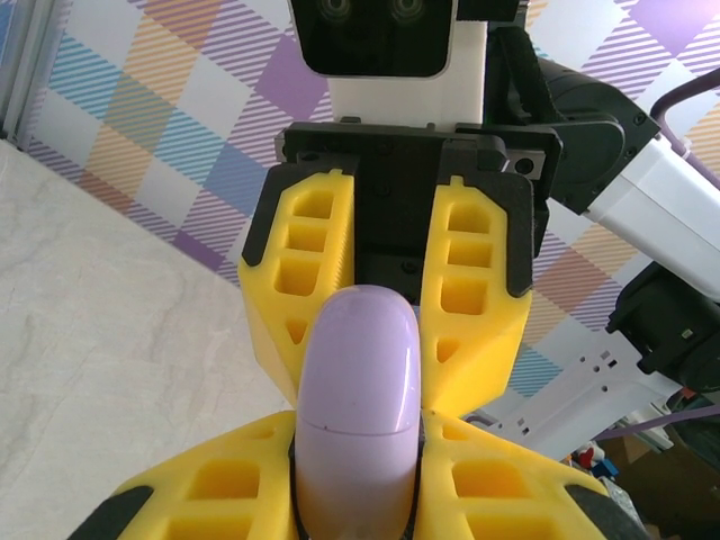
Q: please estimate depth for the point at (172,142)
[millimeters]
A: 680 mm
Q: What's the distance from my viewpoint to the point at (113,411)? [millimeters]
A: 428 mm
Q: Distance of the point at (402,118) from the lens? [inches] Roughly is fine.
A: 6 in
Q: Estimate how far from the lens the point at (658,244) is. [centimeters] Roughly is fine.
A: 28 cm
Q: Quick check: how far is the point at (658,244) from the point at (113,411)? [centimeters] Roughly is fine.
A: 48 cm
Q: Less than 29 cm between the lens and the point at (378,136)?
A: yes
